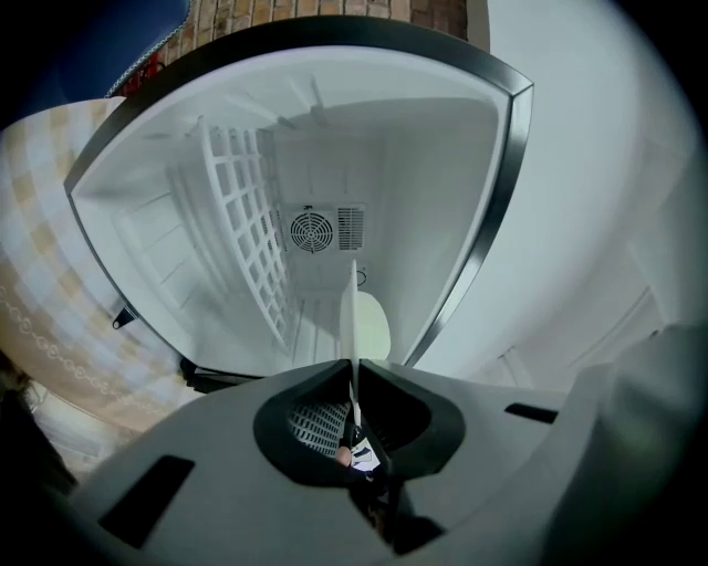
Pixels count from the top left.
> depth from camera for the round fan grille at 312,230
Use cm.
30.1 cm.
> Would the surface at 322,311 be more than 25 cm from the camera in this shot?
yep
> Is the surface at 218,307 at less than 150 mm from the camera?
nope
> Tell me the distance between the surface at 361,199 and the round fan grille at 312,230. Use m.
The distance is about 0.105 m.
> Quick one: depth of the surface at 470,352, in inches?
That's 43.1 in.
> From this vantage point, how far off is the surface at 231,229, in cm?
I'd say 13.1 cm.
